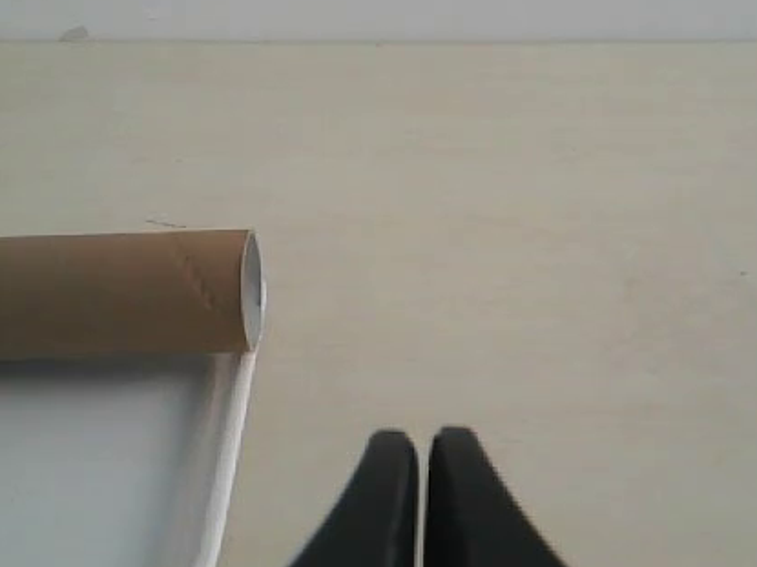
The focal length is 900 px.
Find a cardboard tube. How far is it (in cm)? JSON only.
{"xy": [2, 299], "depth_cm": 34.3}
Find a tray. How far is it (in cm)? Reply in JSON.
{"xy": [39, 502], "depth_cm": 32.8}
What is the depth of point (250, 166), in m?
0.52
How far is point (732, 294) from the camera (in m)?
0.43
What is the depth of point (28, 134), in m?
0.55
